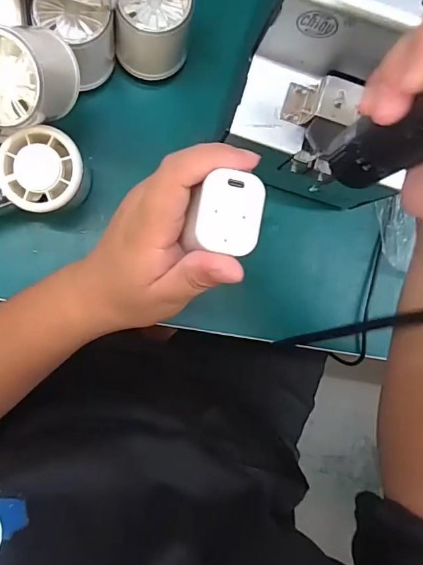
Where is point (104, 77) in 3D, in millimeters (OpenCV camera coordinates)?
(-86, -163, 325)

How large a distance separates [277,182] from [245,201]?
16.0 cm

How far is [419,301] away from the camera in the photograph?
0.807ft

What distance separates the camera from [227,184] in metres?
0.205

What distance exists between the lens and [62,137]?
0.900ft

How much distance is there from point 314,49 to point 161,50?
0.372 ft

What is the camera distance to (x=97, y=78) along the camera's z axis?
32.1 cm

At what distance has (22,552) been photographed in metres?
0.196

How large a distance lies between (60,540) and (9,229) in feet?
0.737

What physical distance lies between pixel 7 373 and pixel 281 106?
25.5 centimetres

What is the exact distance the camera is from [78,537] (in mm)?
212

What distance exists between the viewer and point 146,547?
0.219 m

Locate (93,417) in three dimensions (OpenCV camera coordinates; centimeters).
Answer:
(-9.5, 10.5, 33.4)

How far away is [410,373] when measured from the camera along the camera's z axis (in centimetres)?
27.5

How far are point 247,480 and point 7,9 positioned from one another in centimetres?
36.9

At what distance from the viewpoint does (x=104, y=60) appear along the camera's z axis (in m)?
0.318

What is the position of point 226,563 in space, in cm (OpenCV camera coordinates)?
(0.6, 14.5, 23.2)

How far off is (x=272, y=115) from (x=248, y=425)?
0.903 ft
